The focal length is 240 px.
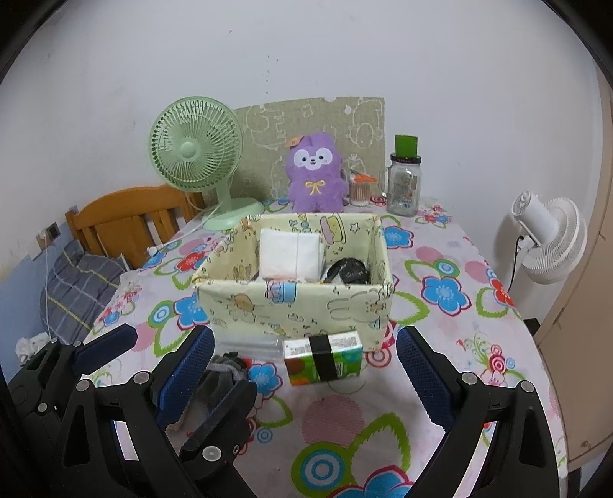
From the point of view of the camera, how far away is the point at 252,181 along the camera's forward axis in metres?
0.663

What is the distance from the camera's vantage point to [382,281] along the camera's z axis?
0.671 feet

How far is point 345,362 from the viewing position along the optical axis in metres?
0.205

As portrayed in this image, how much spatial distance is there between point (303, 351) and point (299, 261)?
14.7cm

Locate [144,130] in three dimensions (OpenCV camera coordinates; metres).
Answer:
(-0.548, -0.452, 0.572)

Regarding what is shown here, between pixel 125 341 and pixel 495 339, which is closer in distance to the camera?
pixel 125 341

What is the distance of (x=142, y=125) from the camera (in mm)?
562

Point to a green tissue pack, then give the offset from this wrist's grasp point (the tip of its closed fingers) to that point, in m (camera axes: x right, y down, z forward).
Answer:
(324, 362), offset (0.017, 0.055, 0.073)

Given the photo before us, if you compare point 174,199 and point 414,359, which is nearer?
point 414,359

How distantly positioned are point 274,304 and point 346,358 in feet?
0.275

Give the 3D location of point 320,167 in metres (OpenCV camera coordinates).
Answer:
(0.036, -0.219, 0.515)

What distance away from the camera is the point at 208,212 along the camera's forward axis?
24.36 inches

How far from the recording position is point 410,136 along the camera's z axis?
425mm

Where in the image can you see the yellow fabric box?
(299,303)

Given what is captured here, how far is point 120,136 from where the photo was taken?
1.898 ft

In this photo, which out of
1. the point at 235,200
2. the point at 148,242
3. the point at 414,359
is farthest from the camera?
the point at 148,242

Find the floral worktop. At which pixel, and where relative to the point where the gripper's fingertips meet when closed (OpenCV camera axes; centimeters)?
(441, 268), offset (22.7, -2.6, 22.0)

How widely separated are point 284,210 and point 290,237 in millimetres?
304

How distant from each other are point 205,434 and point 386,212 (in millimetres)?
563

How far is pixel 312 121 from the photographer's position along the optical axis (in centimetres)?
54.4
